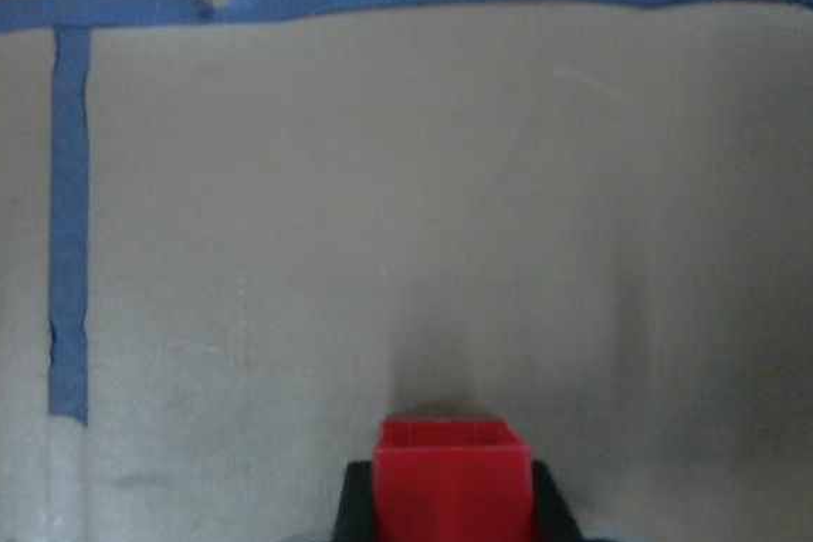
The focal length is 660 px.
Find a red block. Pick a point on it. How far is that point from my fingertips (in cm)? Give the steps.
Where the fingertips would meet: pixel (445, 501), depth: about 16.0 cm
Red block: pixel (453, 483), depth: about 13.0 cm
Ahead = object depth - fingertip depth = 13.0 - 16.0 = -3.0 cm
Right of the fingertips: about -0.1 cm
Down from the fingertips: about -1.4 cm
Total distance = sqrt(ahead^2 + right^2 + down^2) = sqrt((-3.0)^2 + (-0.1)^2 + (-1.4)^2) = 3.3 cm
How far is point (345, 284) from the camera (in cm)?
16.4
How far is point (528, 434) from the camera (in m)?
0.161
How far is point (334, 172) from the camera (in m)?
0.165
